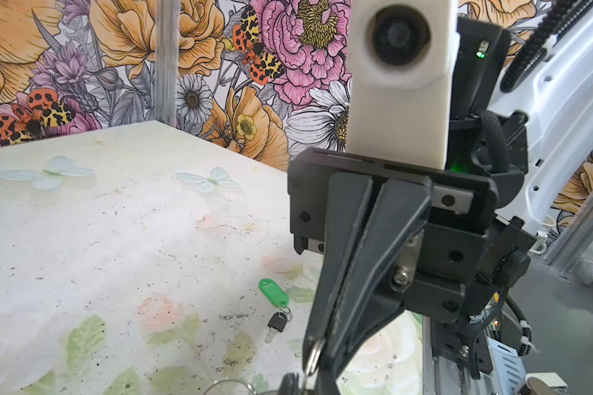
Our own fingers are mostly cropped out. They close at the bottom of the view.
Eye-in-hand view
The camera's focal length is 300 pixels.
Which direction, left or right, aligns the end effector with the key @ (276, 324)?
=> Left
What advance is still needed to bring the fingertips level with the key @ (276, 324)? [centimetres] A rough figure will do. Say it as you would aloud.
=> Nineteen centimetres
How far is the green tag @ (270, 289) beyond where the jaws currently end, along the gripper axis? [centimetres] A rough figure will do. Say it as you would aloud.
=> Twenty-four centimetres
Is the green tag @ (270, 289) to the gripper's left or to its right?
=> Left
